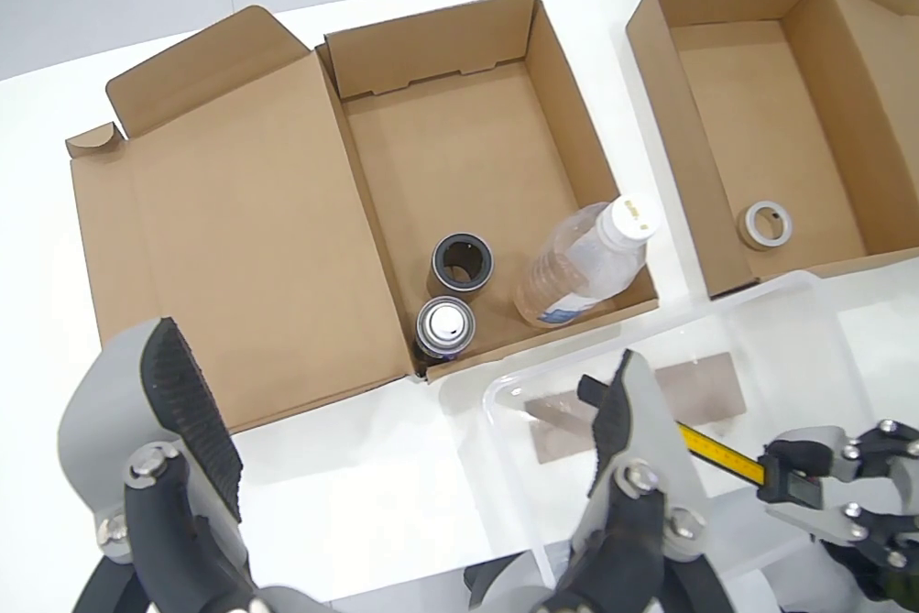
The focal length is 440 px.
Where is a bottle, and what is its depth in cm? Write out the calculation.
Location: (594, 254)
Opposite edges: (562, 223), (607, 298)
Size in the image = sqrt((607 - 562)^2 + (298 - 223)^2) = 87 px
Actual size ≈ 5.9 cm
Distance from the camera = focal length * actual size / size in the image = 440 * 5.9 / 87 = 29.8 cm
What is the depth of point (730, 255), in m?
0.391
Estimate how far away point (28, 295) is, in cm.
41.7
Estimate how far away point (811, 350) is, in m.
0.427
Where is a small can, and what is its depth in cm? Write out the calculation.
Location: (443, 332)
Opposite edges: (441, 362), (448, 296)
Size in the image = sqrt((448 - 441)^2 + (362 - 296)^2) = 66 px
Actual size ≈ 5.0 cm
Distance from the camera = focal length * actual size / size in the image = 440 * 5.0 / 66 = 33.3 cm
